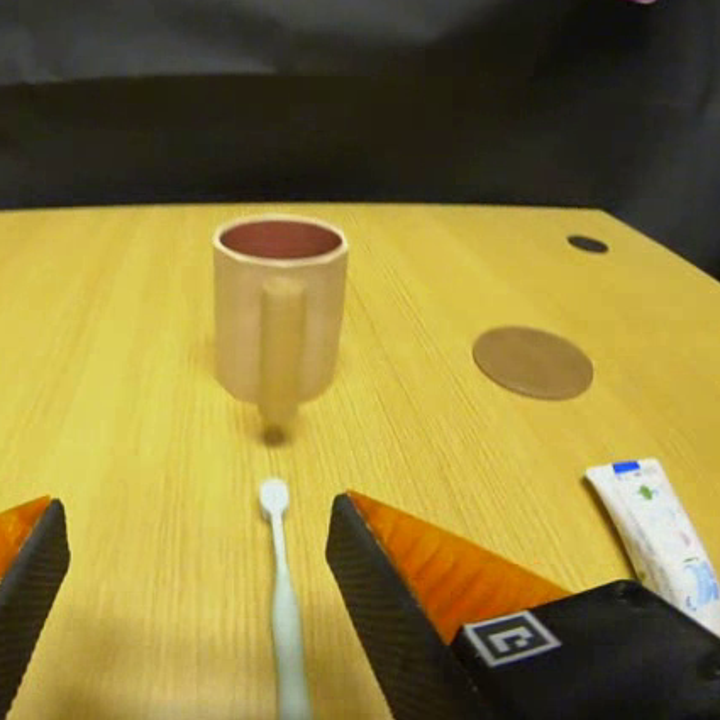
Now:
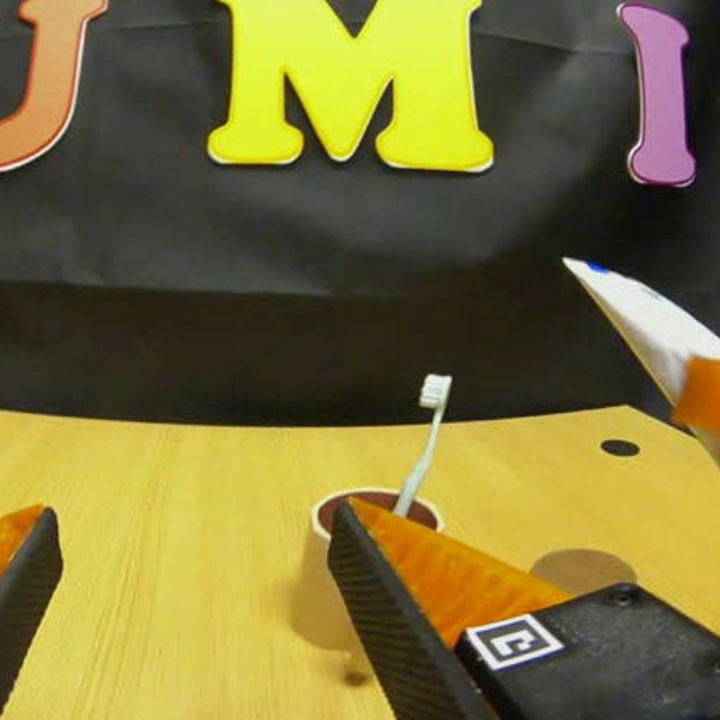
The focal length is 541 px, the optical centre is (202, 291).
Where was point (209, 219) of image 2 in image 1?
[155, 13]
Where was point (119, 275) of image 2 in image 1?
[72, 74]
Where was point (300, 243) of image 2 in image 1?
[244, 31]
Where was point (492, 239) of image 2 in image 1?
[439, 24]
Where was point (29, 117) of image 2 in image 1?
out of view
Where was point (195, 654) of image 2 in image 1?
[124, 379]
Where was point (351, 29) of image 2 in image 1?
out of view
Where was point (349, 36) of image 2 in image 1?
out of view
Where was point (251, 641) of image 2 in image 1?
[178, 367]
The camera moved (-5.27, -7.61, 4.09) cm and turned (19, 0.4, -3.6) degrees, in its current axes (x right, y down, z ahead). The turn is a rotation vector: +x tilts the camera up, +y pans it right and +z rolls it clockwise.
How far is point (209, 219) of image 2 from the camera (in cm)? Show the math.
In image 1: (155, 13)
Lens distortion: too large to triangulate
Depth by eye ~ 61.6 cm
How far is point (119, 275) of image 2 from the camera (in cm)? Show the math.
In image 1: (72, 74)
Lens distortion: too large to triangulate
Depth by eye ~ 61.6 cm
